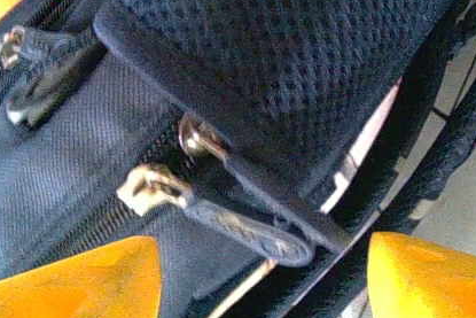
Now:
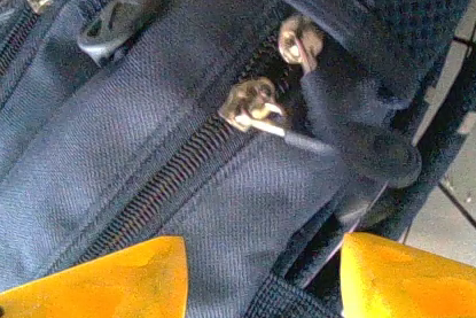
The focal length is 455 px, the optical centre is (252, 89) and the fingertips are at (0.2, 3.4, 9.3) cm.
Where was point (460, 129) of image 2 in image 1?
[412, 214]
